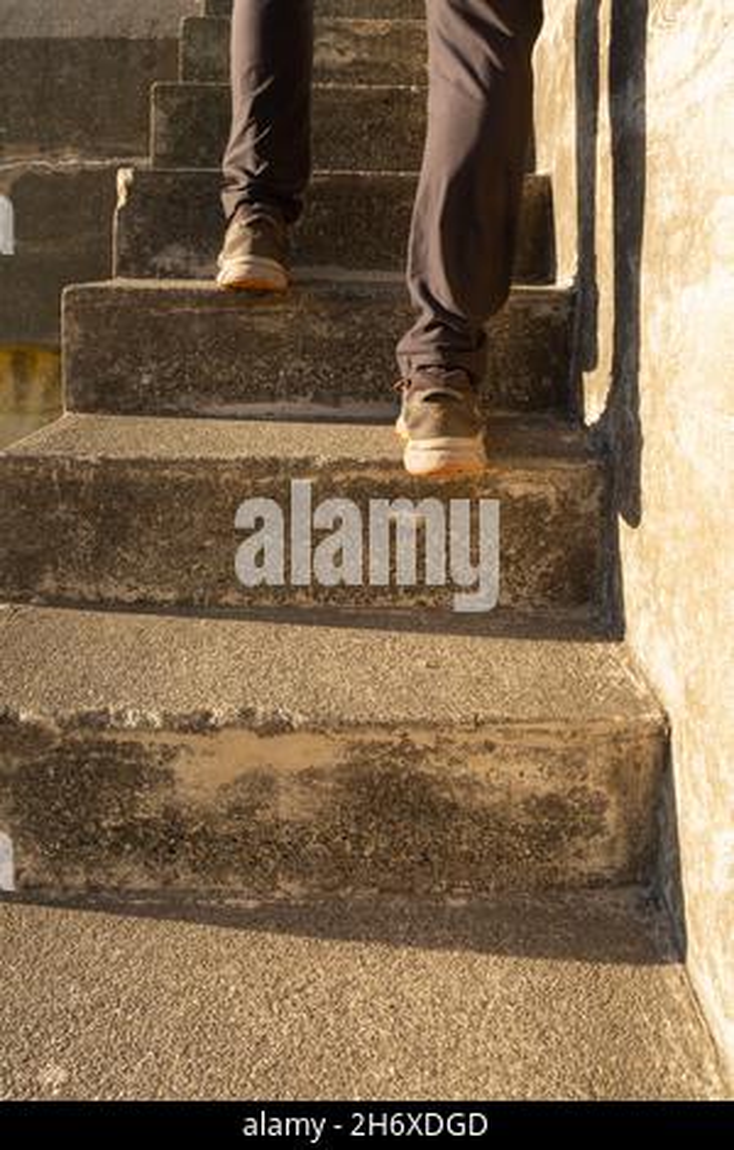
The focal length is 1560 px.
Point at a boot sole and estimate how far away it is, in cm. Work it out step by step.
Pixel: (441, 458)
Opposite edges: (404, 456), (485, 461)
Span in pixels = sqrt((485 - 404)^2 + (461 - 456)^2) = 81 px
Physical span: about 8.7 cm
Depth = focal length * physical span / span in pixels = 1560 * 8.7 / 81 = 167.6 cm
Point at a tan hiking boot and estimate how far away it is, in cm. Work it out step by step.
Pixel: (441, 424)
Opposite edges: (431, 370), (451, 473)
Span in pixels = sqrt((451 - 431)^2 + (473 - 370)^2) = 105 px
Physical span: about 11.4 cm
Depth = focal length * physical span / span in pixels = 1560 * 11.4 / 105 = 169.4 cm
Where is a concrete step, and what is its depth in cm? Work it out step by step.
Pixel: (285, 346)
Opposite edges: (64, 346), (568, 346)
Span in pixels = 568 - 64 = 504 px
Physical span: about 63.2 cm
Depth = focal length * physical span / span in pixels = 1560 * 63.2 / 504 = 195.6 cm
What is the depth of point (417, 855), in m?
1.549
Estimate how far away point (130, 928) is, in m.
1.509
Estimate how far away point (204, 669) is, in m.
1.592
